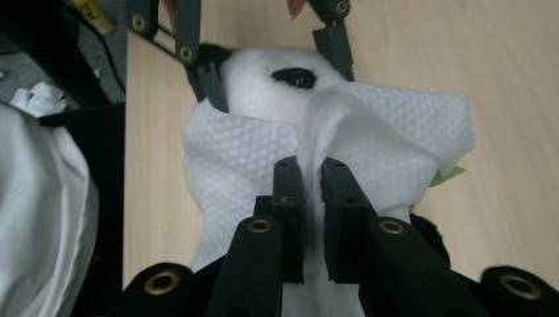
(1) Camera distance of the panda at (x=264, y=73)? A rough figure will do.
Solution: 150 mm.
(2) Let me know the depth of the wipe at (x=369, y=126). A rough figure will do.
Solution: 115 mm.
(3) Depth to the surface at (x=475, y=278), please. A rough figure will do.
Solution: 215 mm.
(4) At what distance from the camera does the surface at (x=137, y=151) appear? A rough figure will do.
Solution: 250 mm.
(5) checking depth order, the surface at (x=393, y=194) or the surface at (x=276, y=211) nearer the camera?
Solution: The surface at (x=276, y=211).
